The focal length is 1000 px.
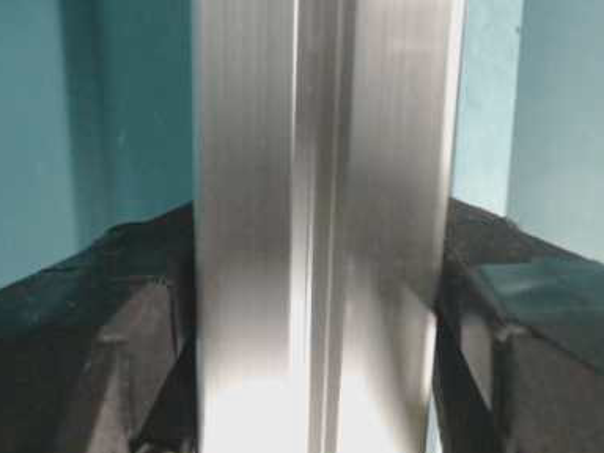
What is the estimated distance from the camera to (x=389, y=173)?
0.12 metres

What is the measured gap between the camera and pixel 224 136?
0.11 meters

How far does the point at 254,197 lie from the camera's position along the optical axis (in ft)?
0.38

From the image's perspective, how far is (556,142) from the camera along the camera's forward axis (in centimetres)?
21.5

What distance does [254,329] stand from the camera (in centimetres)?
12.1

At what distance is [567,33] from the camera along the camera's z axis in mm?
204

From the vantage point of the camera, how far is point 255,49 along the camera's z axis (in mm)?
111
